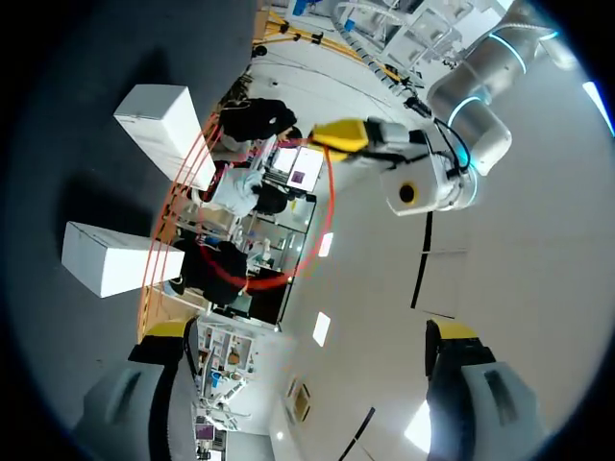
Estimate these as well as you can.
> I'm wondering how far the surface at (274, 262) is from the surface at (375, 311). No need to be exact.
398 cm.
> Compute the depth of the surface at (311, 354) in camera coordinates. No need to be exact.
352 cm.
> i need the depth for the surface at (224, 337)
No need to be exact.
385 cm.
